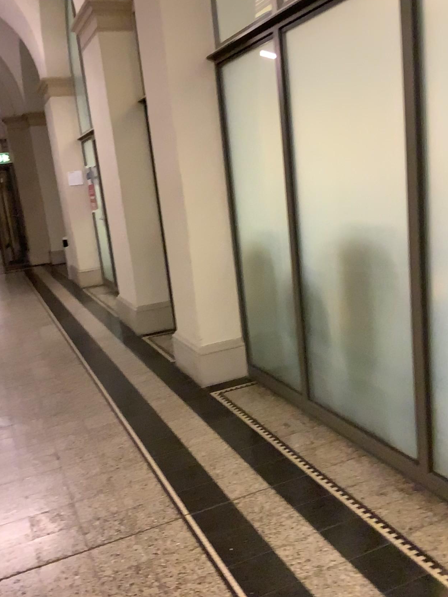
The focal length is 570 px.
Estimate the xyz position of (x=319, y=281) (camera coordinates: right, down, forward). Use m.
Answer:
(0.51, -0.09, 3.10)

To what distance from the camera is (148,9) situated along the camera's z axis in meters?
3.69

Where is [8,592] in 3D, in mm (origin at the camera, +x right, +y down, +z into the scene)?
(-800, 1090, 2150)

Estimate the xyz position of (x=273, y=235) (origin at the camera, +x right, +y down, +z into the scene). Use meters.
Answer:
(0.30, -0.38, 3.51)

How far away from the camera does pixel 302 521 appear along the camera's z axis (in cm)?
237

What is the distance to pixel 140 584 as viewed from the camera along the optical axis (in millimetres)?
2117

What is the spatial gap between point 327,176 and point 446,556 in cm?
175

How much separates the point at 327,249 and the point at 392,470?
1125 millimetres

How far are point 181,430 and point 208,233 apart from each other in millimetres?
1343

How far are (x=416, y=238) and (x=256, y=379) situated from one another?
2064mm

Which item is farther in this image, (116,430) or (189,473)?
(116,430)

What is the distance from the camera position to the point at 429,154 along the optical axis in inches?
85.5

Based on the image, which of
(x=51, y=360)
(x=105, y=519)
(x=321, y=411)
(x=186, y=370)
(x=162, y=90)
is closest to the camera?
(x=105, y=519)

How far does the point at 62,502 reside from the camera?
2710 millimetres

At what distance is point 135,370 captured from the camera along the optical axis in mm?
4507

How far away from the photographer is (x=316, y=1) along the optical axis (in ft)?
8.66

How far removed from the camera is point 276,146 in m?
3.19

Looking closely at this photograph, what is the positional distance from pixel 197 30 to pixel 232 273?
1.61 metres

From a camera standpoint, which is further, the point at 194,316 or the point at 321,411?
the point at 194,316

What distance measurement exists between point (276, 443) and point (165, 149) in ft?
6.90

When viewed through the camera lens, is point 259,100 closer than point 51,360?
Yes

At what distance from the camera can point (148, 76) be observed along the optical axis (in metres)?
3.94

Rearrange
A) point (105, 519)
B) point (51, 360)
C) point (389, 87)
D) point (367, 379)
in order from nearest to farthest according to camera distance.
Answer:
point (389, 87), point (105, 519), point (367, 379), point (51, 360)
